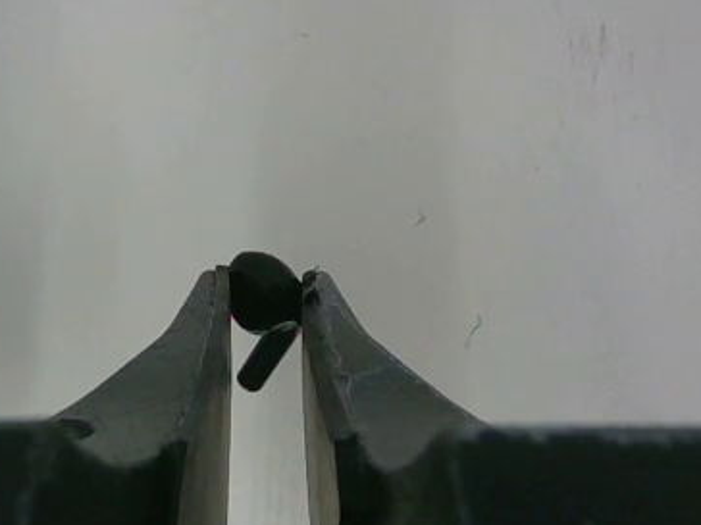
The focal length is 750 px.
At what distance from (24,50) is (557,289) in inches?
11.02

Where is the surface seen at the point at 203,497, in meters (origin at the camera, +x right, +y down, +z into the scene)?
(-0.014, 0.022, 0.071)

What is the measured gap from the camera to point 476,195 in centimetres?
38.0

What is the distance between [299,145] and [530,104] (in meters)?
0.128

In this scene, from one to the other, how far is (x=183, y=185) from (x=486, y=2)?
0.191 m

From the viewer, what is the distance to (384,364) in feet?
0.324

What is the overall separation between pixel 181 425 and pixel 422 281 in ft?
0.963

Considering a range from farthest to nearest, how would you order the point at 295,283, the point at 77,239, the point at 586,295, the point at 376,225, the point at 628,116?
the point at 628,116
the point at 586,295
the point at 376,225
the point at 77,239
the point at 295,283

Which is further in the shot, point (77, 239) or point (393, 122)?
point (393, 122)

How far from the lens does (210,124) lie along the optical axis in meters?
0.346

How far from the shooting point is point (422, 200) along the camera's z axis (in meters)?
0.371

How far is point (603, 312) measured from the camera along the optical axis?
1.279 ft

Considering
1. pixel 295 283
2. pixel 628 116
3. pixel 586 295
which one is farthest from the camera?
pixel 628 116

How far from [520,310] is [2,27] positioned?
0.916 feet

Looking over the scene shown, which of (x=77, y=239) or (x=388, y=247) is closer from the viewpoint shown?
(x=77, y=239)

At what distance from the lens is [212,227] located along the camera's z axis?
339 mm

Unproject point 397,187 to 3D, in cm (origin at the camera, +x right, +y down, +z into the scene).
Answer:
(2.2, -3.7, 36.8)

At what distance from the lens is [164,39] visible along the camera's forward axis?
0.345 metres

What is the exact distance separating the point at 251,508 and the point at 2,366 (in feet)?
0.396

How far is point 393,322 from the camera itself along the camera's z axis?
35.7cm

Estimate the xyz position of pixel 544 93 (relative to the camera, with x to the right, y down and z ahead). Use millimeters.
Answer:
(101, -90, 400)

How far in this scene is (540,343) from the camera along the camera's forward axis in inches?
14.85

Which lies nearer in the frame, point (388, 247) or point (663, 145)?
point (388, 247)
